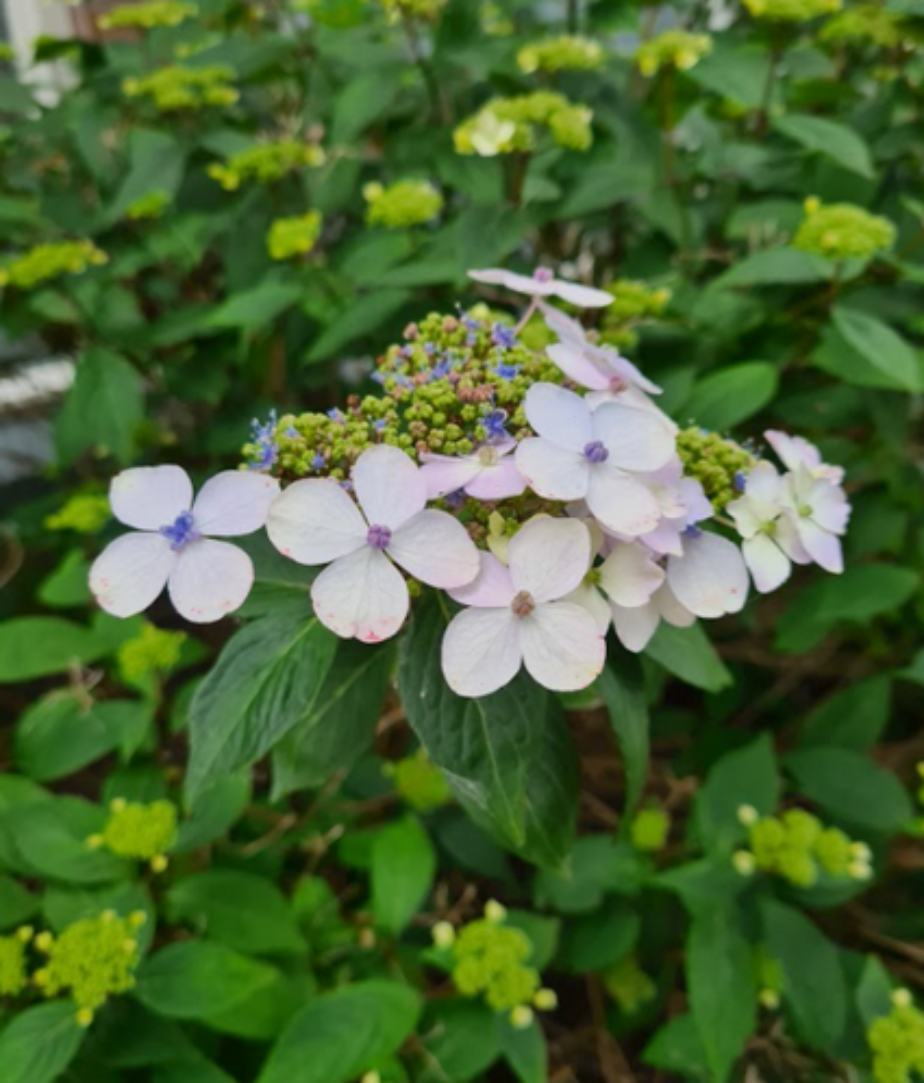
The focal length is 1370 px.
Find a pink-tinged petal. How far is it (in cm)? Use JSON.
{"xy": [316, 523], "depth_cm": 22.3}
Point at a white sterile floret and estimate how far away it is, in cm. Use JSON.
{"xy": [370, 542], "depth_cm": 22.2}
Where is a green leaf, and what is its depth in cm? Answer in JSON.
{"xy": [492, 747], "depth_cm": 24.0}
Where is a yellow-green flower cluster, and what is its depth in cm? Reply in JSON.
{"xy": [798, 849], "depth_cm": 33.1}
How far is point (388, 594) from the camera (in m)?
0.221
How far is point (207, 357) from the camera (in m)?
0.438
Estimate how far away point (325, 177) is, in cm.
39.2
